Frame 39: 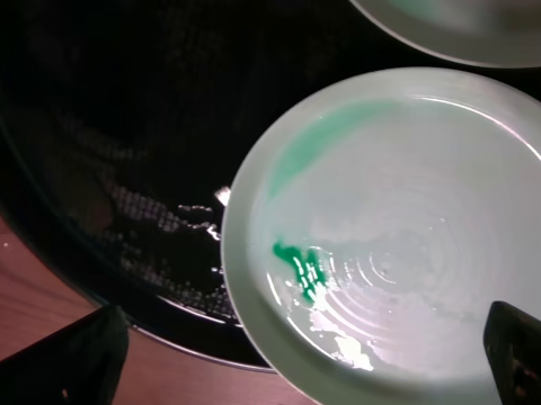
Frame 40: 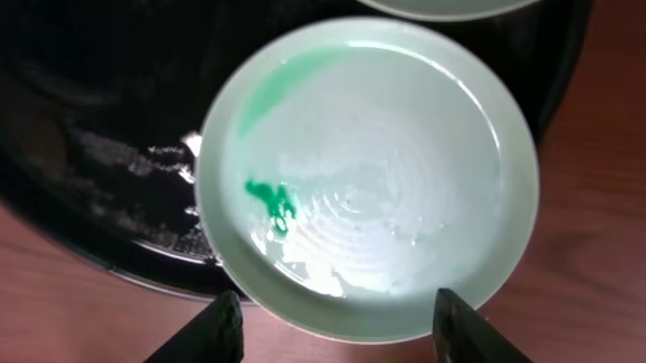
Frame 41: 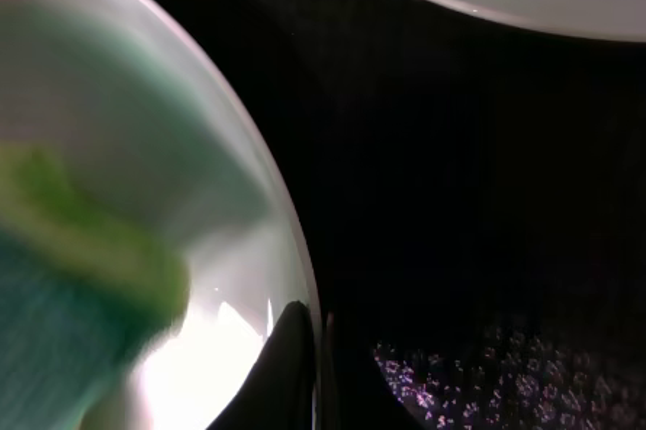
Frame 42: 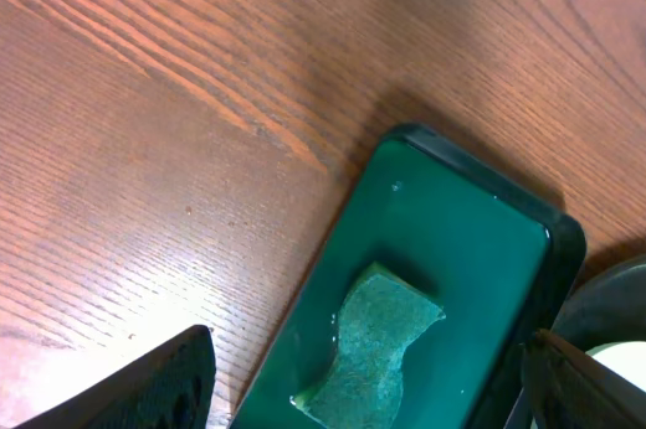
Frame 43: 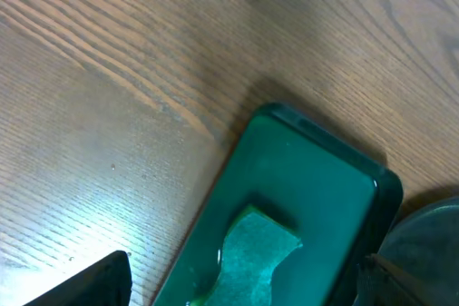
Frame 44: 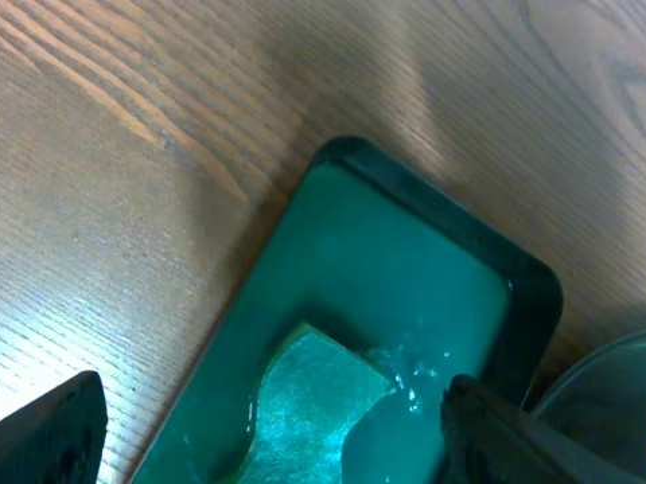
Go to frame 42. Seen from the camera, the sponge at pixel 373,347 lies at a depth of 0.29 metres.
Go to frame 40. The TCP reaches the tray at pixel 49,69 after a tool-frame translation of 0.16 metres left, 0.02 metres up and 0.17 metres forward.
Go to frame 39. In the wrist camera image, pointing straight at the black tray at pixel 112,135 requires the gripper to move up.
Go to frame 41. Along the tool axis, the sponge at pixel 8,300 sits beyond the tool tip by 0.02 metres.
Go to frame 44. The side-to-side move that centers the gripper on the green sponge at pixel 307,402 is 0.02 metres right.
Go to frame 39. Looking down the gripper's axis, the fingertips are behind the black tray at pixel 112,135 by 0.13 metres.
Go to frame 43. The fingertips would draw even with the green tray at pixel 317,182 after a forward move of 0.21 metres.
